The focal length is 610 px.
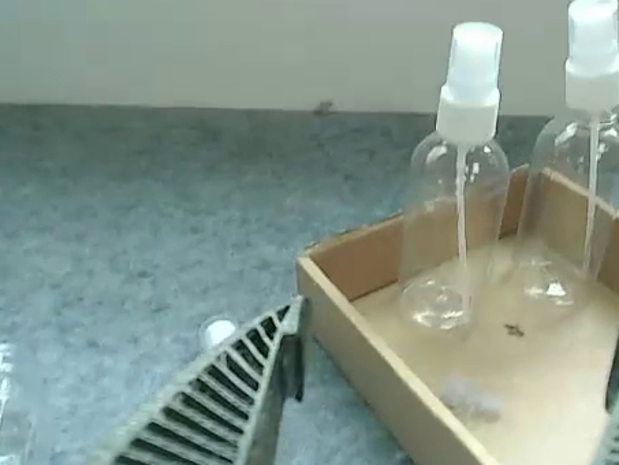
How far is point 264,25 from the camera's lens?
43.4 cm

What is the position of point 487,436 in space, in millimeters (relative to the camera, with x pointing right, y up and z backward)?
(70, -81, -244)

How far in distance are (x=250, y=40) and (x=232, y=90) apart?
4.3cm

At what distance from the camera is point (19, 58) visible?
1.505 ft

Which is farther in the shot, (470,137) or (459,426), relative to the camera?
(470,137)

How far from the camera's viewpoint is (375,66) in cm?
44.7

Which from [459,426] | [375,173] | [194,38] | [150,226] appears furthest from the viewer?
[194,38]

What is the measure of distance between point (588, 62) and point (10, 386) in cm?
26.7

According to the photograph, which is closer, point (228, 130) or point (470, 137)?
point (470, 137)

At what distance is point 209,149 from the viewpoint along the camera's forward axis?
422mm

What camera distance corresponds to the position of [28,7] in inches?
17.20

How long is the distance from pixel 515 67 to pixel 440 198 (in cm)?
24.2

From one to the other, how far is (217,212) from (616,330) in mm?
223

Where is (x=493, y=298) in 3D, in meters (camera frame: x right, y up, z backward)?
(0.092, -0.033, -0.304)

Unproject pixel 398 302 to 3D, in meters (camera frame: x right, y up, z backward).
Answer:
(0.044, -0.035, -0.302)

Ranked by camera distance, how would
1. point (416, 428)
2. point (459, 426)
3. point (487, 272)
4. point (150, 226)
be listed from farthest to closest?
1. point (150, 226)
2. point (487, 272)
3. point (416, 428)
4. point (459, 426)

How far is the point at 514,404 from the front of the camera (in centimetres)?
25.6

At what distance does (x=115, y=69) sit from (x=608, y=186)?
1.155 ft

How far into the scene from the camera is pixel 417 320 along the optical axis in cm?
28.9

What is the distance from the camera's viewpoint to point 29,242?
0.35 m

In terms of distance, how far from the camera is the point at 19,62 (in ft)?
1.51

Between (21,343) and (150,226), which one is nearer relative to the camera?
(21,343)

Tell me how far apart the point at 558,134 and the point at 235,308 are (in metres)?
0.17
